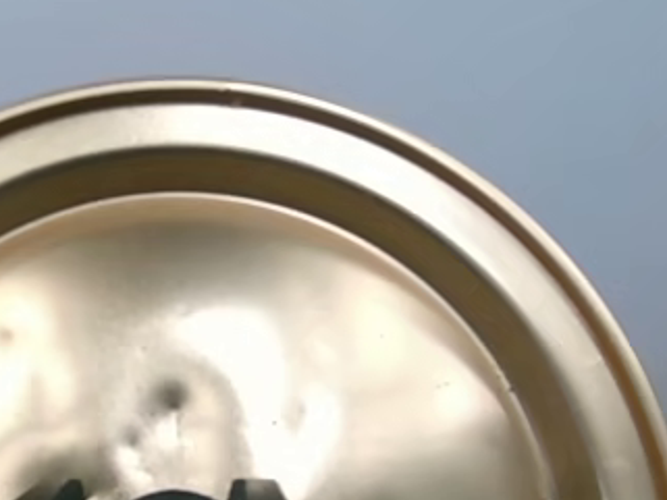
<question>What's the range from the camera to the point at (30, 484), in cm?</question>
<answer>13.5 centimeters</answer>
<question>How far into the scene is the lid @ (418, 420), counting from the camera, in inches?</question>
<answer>5.8 inches</answer>
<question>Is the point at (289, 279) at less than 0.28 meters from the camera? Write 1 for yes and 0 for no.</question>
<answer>1</answer>
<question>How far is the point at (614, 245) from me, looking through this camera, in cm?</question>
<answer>39.9 centimeters</answer>
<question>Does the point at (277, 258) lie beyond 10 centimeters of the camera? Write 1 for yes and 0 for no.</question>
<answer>1</answer>
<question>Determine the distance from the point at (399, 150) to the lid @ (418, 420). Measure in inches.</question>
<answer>1.9 inches</answer>
